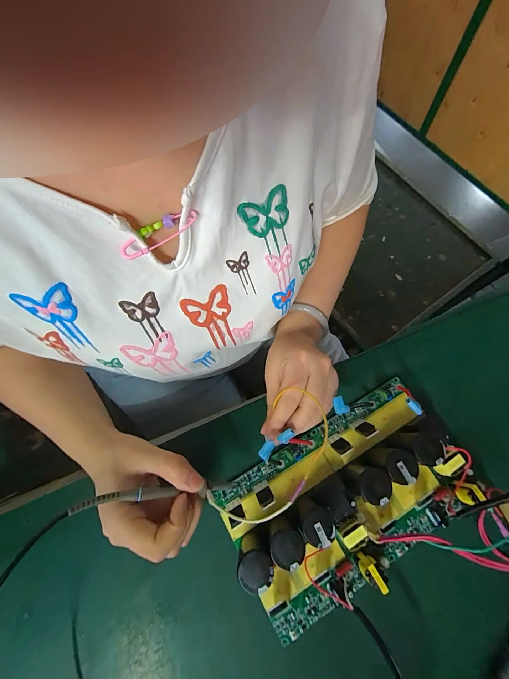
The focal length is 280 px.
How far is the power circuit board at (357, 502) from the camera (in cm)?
26.7
